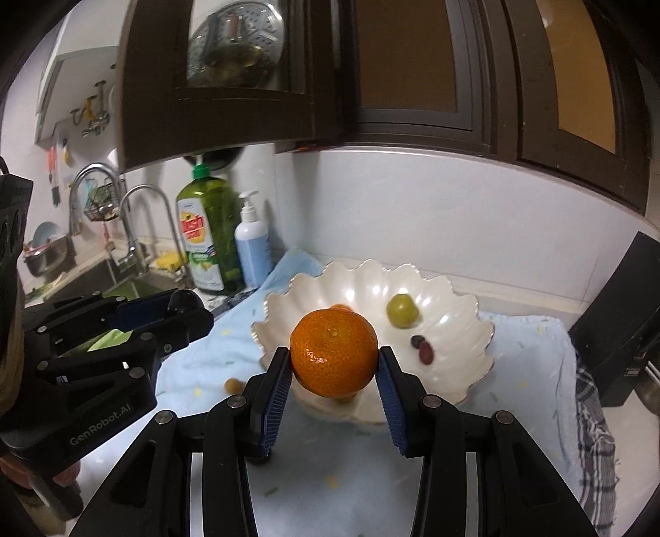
the big orange at [334, 357] grasp width	43mm
the big orange at [334, 357] distance from lens	103mm
